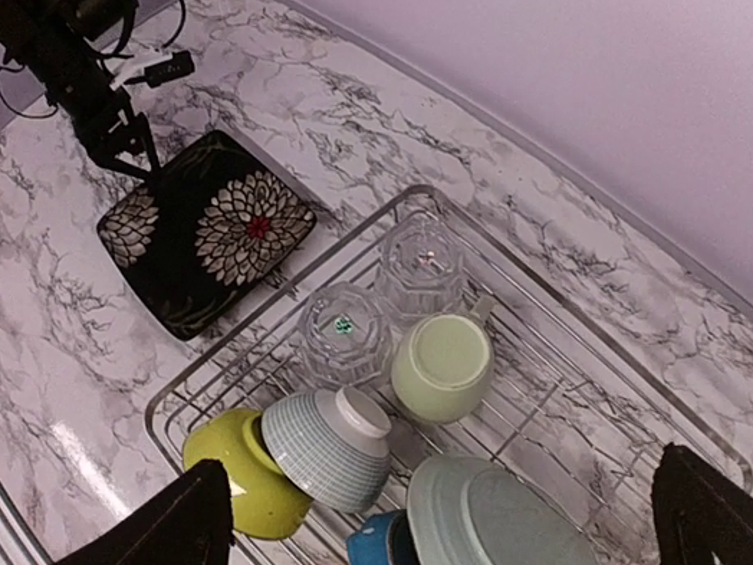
- nearest to tool tip (the blue plate near (x=367, y=554) vs the lime green bowl near (x=237, y=467)): the blue plate
- the pale teal plate near (x=503, y=532) ahead of fingertips along the approach axis: 10 cm
- Up/down to aim the gripper at the pale teal plate near (x=503, y=532) (camera frame): down
- gripper approach offset of the pale green mug: 20 cm
- fingertip distance (the small white striped bowl near (x=331, y=446)): 25 cm
- depth of the dish rack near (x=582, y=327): 50 cm
